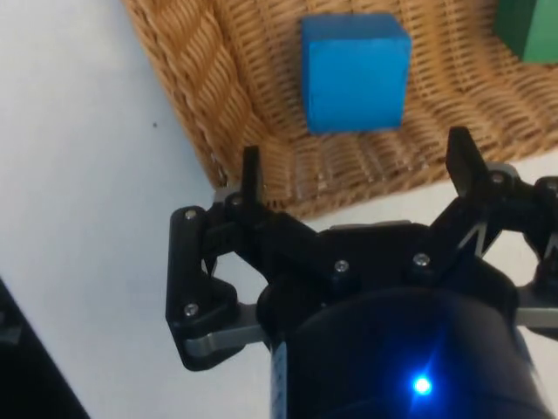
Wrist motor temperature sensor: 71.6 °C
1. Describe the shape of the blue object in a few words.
A cube-like block
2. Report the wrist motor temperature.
71.6 °C
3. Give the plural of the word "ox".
Oxen
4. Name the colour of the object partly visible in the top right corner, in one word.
Green
5. Work out which of the blue block @ <355, 71> and pixel <525, 166> is closer to the camera.
the blue block @ <355, 71>
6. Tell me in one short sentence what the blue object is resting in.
The blue object is resting in a wicker basket.
7. Pixel <101, 83> and the green block @ <529, 26>: which of them is farther from the lens?
pixel <101, 83>
